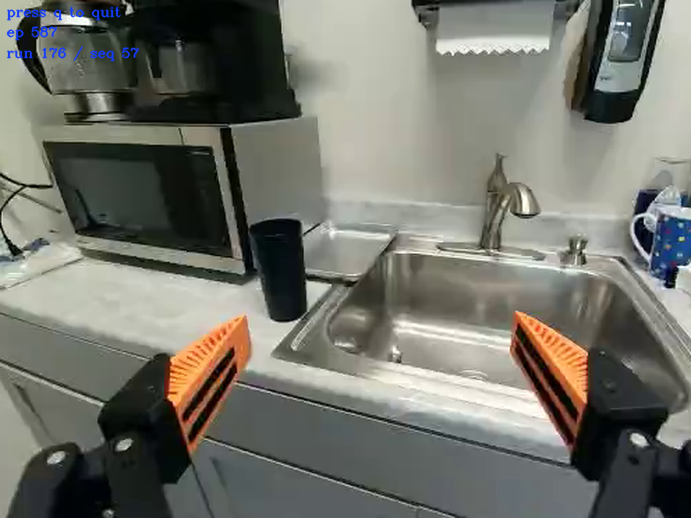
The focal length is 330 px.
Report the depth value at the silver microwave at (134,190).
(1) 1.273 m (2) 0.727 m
(2) 0.727 m
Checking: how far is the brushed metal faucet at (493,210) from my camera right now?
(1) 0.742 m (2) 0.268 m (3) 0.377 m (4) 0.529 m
(1) 0.742 m
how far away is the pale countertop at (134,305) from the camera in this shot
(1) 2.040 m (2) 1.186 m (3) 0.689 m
(3) 0.689 m
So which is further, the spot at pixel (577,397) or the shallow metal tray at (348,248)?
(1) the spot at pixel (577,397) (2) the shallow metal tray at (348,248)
(2) the shallow metal tray at (348,248)
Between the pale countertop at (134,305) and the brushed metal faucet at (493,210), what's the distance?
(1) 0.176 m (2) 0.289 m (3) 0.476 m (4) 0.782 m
(4) 0.782 m
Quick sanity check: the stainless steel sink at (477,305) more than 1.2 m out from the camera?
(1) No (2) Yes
(1) No
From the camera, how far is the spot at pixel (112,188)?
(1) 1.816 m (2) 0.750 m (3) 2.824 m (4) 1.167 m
(2) 0.750 m
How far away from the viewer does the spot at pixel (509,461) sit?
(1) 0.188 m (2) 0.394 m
(2) 0.394 m
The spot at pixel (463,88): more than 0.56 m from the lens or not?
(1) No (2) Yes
(2) Yes
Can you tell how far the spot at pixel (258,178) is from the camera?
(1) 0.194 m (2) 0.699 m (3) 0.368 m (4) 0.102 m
(2) 0.699 m
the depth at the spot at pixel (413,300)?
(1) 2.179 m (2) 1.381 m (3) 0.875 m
(3) 0.875 m
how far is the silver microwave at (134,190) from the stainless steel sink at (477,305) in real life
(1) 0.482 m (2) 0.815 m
(2) 0.815 m
